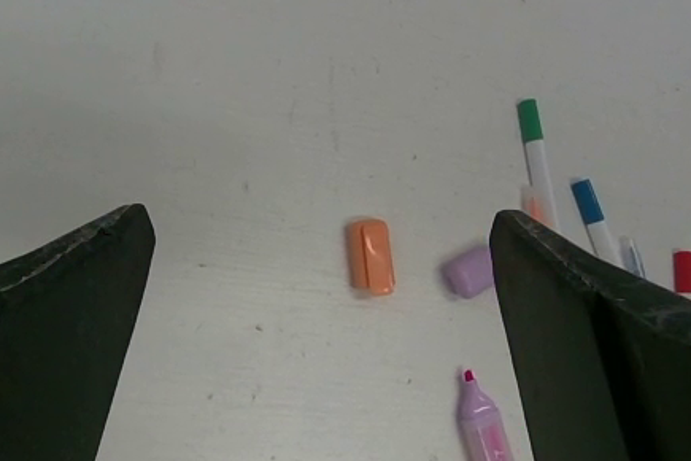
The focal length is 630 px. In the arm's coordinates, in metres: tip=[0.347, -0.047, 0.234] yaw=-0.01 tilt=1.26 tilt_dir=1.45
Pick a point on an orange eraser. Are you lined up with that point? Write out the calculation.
Orange eraser: pixel (369, 242)
Spot straight below the gripper: (204, 312)
Gap right in the image ≈ 0.091 m
Gap up in the image ≈ 0.042 m
Image right, in the arm's axes = (cos(yaw), sin(yaw)) = (cos(-0.01), sin(-0.01)) = (1.000, -0.010)
Image up, in the arm's axes = (-sin(yaw), cos(yaw)) = (0.010, 1.000)
Move = gap right * image right + gap up * image up = 0.091 * (1.000, -0.010) + 0.042 * (0.010, 1.000) = (0.091, 0.041) m
New position = tip + move = (0.347, -0.047) + (0.091, 0.041) = (0.438, -0.006) m
Distance to move = sqrt(0.091^2 + 0.041^2) = 0.100 m
Lined up (within 0.02 m)? 0.100 >= 0.02, so no
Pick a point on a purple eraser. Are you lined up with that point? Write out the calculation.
Purple eraser: pixel (467, 272)
Spot straight below the gripper: (204, 312)
Gap right in the image ≈ 0.153 m
Gap up in the image ≈ 0.027 m
Image right, in the arm's axes = (cos(yaw), sin(yaw)) = (cos(-0.01), sin(-0.01)) = (1.000, -0.010)
Image up, in the arm's axes = (-sin(yaw), cos(yaw)) = (0.010, 1.000)
Move = gap right * image right + gap up * image up = 0.153 * (1.000, -0.010) + 0.027 * (0.010, 1.000) = (0.153, 0.025) m
New position = tip + move = (0.347, -0.047) + (0.153, 0.025) = (0.500, -0.022) m
Distance to move = sqrt(0.153^2 + 0.025^2) = 0.155 m
Lined up (within 0.02 m)? 0.155 >= 0.02, so no
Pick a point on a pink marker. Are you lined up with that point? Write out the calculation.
Pink marker: pixel (482, 423)
Spot straight below the gripper: (204, 312)
Gap right in the image ≈ 0.163 m
Gap up in the image ≈ -0.058 m
Image right, in the arm's axes = (cos(yaw), sin(yaw)) = (cos(-0.01), sin(-0.01)) = (1.000, -0.010)
Image up, in the arm's axes = (-sin(yaw), cos(yaw)) = (0.010, 1.000)
Move = gap right * image right + gap up * image up = 0.163 * (1.000, -0.010) + (-0.058) * (0.010, 1.000) = (0.162, -0.060) m
New position = tip + move = (0.347, -0.047) + (0.162, -0.060) = (0.509, -0.107) m
Distance to move = sqrt(0.162^2 + (-0.060)^2) = 0.173 m
Lined up (within 0.02 m)? 0.173 >= 0.02, so no
